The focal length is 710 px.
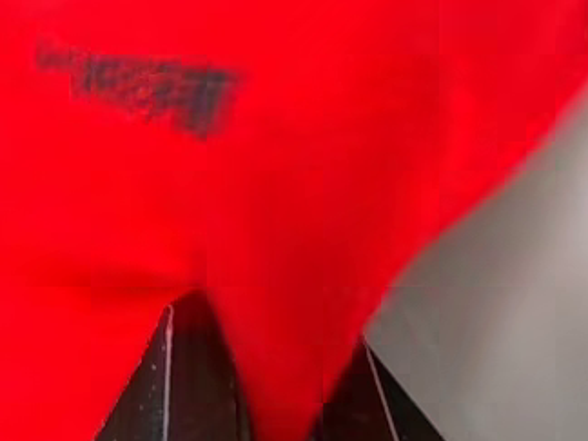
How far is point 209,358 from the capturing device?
2.64 inches

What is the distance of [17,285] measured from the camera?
0.111 metres

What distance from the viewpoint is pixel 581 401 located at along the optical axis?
79 millimetres

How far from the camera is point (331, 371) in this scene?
0.221 feet

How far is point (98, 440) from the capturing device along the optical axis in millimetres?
62

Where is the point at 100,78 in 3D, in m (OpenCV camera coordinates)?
(-0.026, -0.019, 0.093)

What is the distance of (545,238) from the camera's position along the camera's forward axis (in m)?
0.078

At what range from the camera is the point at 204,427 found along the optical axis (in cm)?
6.2

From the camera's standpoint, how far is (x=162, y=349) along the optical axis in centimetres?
6.8

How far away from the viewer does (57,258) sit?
0.103 meters
